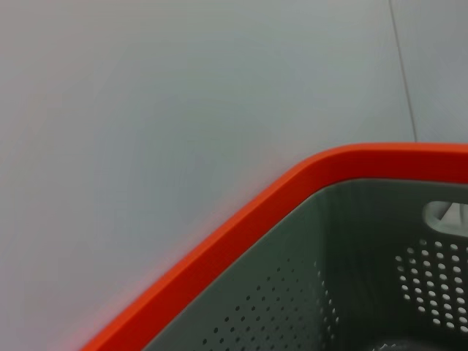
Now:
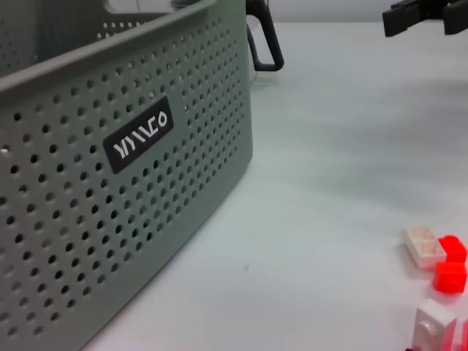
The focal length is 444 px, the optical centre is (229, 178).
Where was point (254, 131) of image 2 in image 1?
out of view
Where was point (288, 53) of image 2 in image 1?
out of view
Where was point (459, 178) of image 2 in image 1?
out of view
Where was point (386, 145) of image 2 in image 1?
out of view
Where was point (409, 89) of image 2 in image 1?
out of view
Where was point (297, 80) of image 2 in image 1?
out of view
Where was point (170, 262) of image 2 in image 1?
out of view
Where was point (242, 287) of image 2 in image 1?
out of view
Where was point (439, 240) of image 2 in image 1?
out of view
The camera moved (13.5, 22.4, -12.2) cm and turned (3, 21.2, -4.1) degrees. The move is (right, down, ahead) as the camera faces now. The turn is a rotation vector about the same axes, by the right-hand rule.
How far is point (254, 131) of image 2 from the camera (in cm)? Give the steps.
Same point in image 1: out of view, so can't triangulate
Depth by eye ~ 48.4 cm
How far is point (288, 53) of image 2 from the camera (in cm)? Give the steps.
Same point in image 1: out of view, so can't triangulate
Depth by eye ~ 72.1 cm
